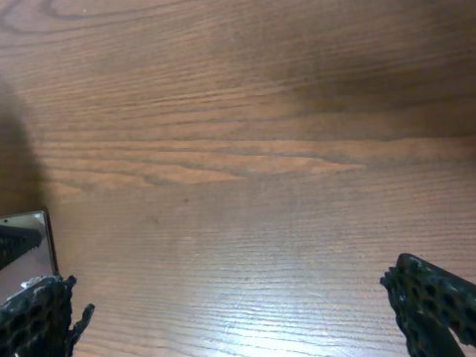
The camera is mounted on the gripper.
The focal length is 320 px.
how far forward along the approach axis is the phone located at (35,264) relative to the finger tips 21.4 centimeters
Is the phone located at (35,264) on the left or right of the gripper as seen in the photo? left
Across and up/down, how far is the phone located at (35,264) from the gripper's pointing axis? left: 20.8 centimeters, down: 16.8 centimeters
